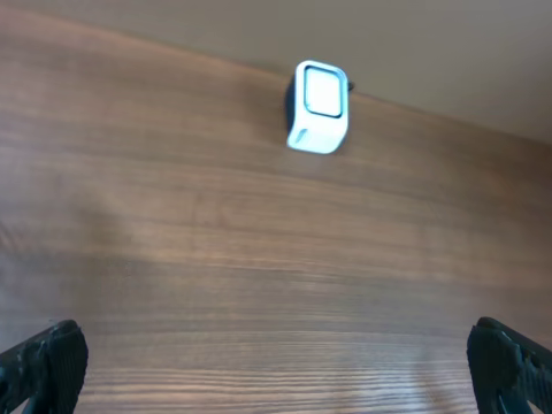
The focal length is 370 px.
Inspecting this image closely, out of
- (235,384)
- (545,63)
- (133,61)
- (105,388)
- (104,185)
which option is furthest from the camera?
(545,63)

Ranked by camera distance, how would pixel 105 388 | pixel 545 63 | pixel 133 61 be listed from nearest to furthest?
1. pixel 105 388
2. pixel 133 61
3. pixel 545 63

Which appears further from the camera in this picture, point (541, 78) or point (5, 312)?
point (541, 78)

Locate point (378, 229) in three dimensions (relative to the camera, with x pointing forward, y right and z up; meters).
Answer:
(0.588, 0.163, -0.035)

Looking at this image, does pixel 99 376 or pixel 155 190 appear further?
pixel 155 190

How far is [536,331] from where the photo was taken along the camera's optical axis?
59.8 cm

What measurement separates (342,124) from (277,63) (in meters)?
0.186

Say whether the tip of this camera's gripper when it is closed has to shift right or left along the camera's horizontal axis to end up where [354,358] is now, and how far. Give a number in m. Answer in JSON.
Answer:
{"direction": "right", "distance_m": 0.100}

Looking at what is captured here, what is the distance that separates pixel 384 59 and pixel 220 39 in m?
0.298

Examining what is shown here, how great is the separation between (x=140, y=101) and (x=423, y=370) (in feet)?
1.800

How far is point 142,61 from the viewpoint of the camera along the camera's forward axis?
0.590 m

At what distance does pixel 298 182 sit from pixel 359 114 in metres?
0.231

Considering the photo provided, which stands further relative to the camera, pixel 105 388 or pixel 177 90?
pixel 177 90

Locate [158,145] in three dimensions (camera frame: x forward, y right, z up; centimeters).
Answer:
(52.4, -16.5, 8.6)

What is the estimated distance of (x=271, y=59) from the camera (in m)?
0.667

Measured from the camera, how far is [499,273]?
635mm

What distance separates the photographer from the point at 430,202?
2.169ft

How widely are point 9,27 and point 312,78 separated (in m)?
0.447

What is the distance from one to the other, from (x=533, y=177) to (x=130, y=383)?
88.4 cm

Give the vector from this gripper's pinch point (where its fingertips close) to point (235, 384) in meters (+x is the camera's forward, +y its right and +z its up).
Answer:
(0.312, -0.045, -0.160)

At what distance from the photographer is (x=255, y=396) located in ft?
1.339

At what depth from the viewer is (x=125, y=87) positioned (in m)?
0.554

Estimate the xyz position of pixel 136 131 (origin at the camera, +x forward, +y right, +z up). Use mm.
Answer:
(524, -196, 106)

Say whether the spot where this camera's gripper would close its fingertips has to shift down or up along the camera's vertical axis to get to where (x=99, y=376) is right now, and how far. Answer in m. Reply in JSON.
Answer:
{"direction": "down", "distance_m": 0.134}

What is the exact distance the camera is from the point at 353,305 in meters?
0.506

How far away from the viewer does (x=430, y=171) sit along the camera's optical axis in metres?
0.705

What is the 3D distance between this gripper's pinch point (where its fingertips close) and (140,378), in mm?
346
